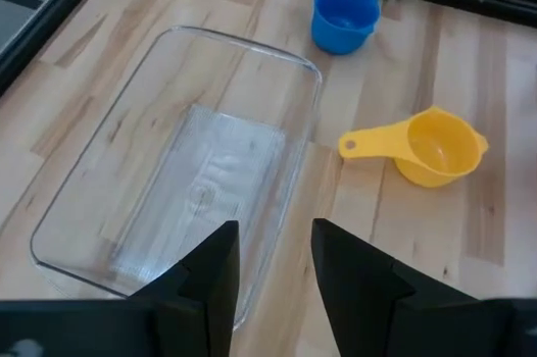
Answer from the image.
**Question:** Which way should the gripper move sideways to back away from the blue cup at x=347, y=9, left or right, from the camera's view?
**Answer:** left

**Question:** To slide the blue cup at x=347, y=9 away from the yellow cup at x=436, y=147, which way should I push it, right or left, from the camera's view?
**Answer:** left

**Question:** If a banner gradually covered the image from the bottom up, which of the yellow cup at x=436, y=147 or the blue cup at x=347, y=9 would be hidden first?
**Answer:** the yellow cup

